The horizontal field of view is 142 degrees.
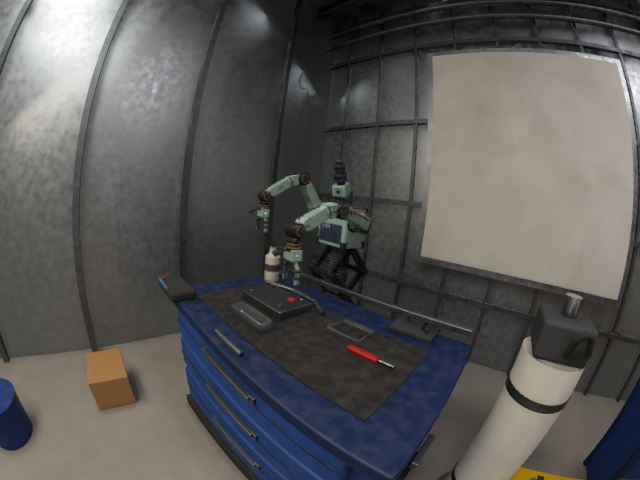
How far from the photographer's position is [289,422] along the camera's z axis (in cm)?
54.6

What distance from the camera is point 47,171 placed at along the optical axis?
1.08 metres

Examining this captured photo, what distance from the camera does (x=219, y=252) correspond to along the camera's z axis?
2.39m

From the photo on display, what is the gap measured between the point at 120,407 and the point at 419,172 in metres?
3.16

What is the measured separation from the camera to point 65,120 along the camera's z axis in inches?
43.11

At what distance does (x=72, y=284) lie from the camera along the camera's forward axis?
135.1cm

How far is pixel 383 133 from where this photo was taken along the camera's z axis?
2.62m

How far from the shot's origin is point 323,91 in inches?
118.08

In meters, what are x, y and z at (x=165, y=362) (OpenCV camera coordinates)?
(-1.247, 0.988, 1.663)

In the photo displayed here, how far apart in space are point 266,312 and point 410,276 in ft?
6.02

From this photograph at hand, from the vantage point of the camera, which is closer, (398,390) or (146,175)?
(398,390)

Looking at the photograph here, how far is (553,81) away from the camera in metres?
1.25

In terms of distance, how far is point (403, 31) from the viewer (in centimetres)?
227.0

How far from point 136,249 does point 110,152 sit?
0.82 meters

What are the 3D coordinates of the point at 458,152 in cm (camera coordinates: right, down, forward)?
(123.2, -77.8, 198.0)

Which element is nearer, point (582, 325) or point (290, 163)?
point (582, 325)

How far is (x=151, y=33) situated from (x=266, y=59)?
1.28m

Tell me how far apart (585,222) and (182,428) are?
3159 millimetres

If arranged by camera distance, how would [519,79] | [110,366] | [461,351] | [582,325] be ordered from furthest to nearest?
[519,79] > [110,366] > [461,351] > [582,325]

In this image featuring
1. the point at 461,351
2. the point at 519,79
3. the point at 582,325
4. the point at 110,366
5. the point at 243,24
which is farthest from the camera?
the point at 243,24

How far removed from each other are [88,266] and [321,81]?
129.42 inches

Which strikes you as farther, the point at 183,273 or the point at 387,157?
the point at 387,157

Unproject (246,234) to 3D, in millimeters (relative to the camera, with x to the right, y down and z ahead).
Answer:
(-758, -57, 2589)
